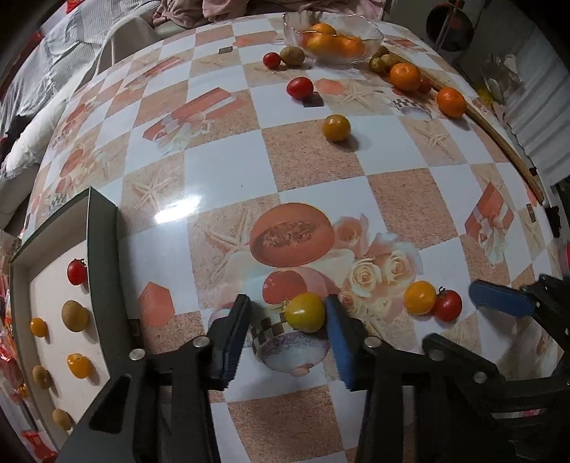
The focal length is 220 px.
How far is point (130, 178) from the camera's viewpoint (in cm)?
15.2

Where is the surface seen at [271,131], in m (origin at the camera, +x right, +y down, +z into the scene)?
(-0.012, -0.089, 0.160)

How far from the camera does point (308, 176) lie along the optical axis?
14.9 centimetres

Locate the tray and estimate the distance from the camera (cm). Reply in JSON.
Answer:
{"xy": [103, 249], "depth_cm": 11.6}

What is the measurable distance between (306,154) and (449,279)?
0.467 feet

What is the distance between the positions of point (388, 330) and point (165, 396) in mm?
157

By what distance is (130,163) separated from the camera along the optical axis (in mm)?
156

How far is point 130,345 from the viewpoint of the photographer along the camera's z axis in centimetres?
11.1

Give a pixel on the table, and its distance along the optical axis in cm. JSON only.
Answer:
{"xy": [228, 171], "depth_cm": 15.0}

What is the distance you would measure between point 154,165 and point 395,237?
19.8 cm

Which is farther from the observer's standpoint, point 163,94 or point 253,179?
point 163,94

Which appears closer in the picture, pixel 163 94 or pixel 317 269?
pixel 317 269

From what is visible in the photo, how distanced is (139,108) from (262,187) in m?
0.201

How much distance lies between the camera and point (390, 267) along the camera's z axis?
0.132 m

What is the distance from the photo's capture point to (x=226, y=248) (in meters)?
0.135

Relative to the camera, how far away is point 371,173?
0.491 ft

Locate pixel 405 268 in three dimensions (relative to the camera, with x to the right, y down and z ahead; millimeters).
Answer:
(79, 17, 131)

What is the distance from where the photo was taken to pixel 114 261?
127 mm

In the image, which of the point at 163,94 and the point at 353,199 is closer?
the point at 353,199
